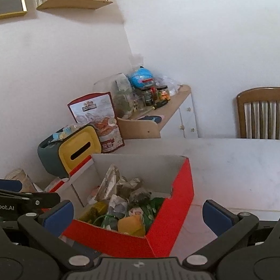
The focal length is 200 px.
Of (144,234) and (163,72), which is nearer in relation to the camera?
(144,234)

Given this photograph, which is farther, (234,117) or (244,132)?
(234,117)

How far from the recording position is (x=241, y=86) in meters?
1.080

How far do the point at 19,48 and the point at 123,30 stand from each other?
2.569 feet

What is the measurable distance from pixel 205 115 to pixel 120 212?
1.066 m

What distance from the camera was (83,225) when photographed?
313mm

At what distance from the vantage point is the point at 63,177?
629mm

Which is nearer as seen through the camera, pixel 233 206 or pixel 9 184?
pixel 9 184

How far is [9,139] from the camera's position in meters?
0.595

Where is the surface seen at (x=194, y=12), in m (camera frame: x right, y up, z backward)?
(0.319, 0.762, -0.990)

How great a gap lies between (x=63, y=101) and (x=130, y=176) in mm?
502

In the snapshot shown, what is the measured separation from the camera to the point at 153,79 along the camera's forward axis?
3.871 ft

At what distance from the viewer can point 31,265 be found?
4.6 centimetres

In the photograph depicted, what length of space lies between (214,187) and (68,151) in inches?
17.30

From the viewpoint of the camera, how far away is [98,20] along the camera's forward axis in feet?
3.240

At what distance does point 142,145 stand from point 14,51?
62.0 centimetres

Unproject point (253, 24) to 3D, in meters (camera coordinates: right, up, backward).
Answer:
(0.638, 0.667, -0.869)

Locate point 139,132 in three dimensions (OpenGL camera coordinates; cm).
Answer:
(-0.1, 3.0, -81.4)

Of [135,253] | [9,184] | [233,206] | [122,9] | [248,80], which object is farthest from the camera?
[122,9]

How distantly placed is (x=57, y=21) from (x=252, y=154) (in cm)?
94.5

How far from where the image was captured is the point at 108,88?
93.5 cm

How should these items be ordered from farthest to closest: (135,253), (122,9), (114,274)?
(122,9) > (135,253) > (114,274)

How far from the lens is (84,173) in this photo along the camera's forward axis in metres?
0.515
